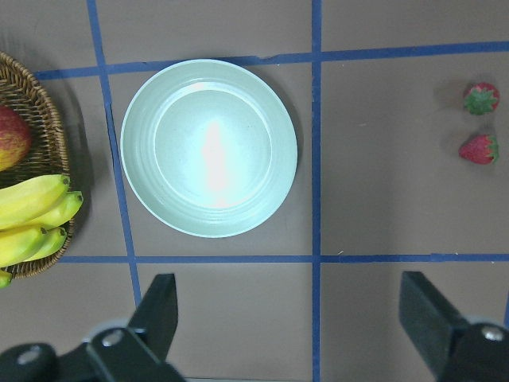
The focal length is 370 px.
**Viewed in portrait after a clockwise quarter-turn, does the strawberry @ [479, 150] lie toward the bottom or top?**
bottom

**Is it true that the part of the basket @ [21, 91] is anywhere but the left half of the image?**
no

